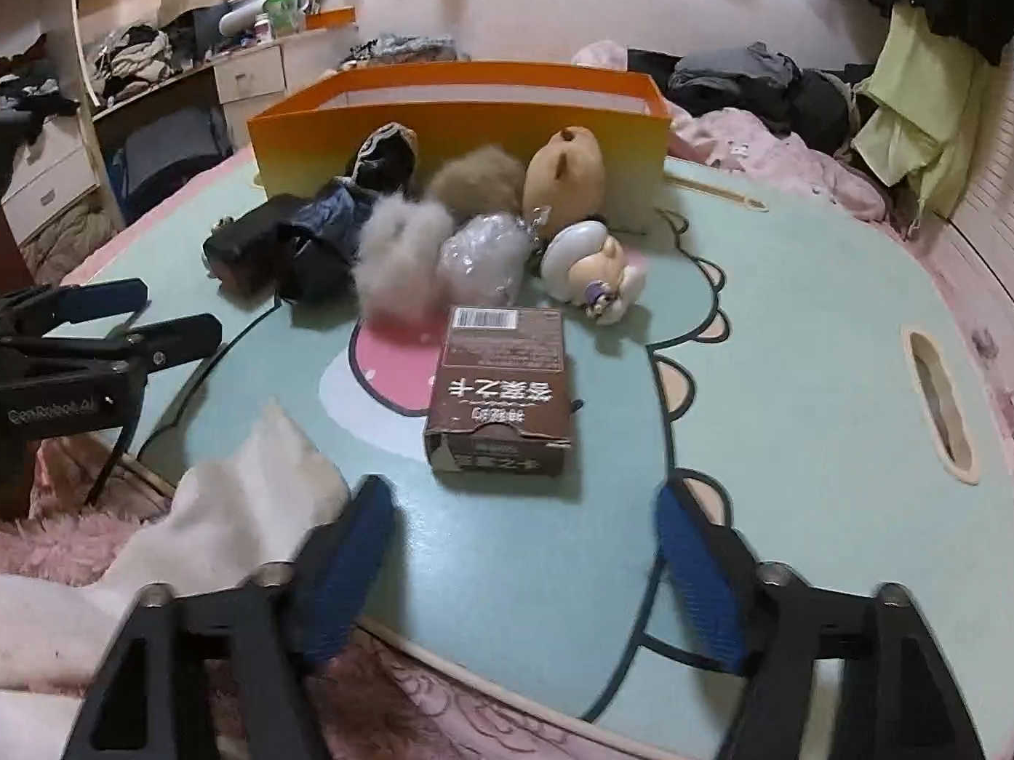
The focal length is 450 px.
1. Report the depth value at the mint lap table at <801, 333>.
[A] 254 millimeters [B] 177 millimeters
B
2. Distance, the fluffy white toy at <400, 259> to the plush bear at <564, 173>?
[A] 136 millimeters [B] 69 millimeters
B
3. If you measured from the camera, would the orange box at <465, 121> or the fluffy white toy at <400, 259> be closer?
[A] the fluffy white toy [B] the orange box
A
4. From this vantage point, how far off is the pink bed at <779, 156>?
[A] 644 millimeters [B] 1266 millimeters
A
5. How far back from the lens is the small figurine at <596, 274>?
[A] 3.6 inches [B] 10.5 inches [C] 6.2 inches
C
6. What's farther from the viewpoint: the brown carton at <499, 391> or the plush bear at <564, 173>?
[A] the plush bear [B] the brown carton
A
